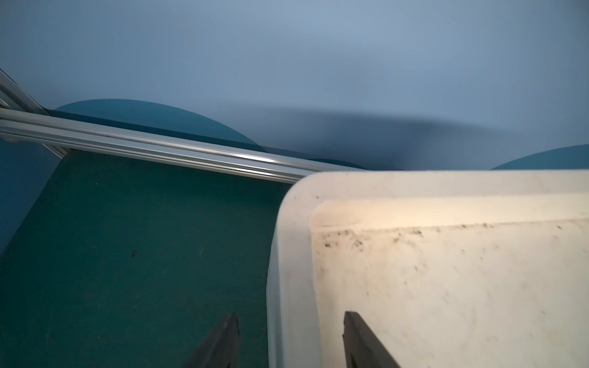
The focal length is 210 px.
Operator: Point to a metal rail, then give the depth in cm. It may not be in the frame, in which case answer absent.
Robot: <159, 153>, 31.8 centimetres
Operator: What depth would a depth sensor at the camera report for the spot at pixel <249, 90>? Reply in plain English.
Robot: From the viewpoint of this photo, the spot at pixel <249, 90> is 27.1 centimetres away.
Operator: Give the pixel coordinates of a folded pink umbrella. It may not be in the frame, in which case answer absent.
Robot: absent
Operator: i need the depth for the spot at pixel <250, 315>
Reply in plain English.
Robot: In camera coordinates, the spot at pixel <250, 315> has a depth of 30.8 centimetres.
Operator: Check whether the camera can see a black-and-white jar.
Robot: Nope
